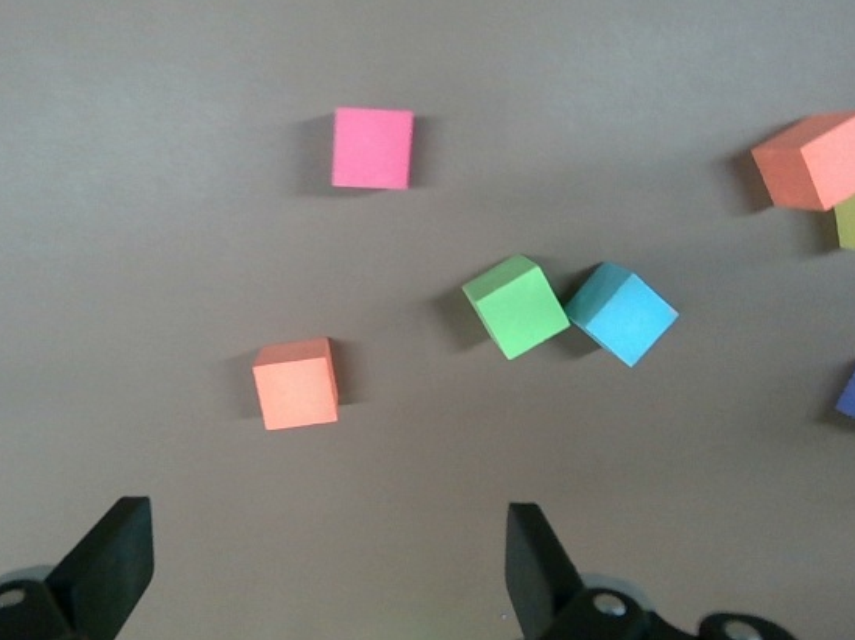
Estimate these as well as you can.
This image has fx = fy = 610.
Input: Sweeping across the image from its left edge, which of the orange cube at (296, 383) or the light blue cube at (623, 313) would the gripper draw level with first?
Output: the orange cube
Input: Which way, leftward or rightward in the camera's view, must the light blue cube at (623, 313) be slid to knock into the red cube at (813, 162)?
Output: rightward
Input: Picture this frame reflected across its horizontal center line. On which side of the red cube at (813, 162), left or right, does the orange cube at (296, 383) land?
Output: left
